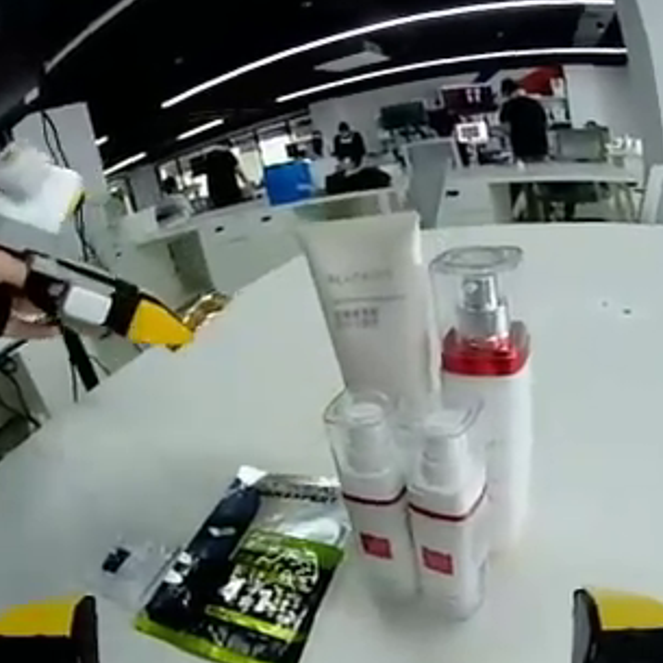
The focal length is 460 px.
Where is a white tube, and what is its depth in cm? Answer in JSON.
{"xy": [364, 259], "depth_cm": 20.5}
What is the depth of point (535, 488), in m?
0.284
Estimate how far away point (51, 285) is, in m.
0.272
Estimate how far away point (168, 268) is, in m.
3.655
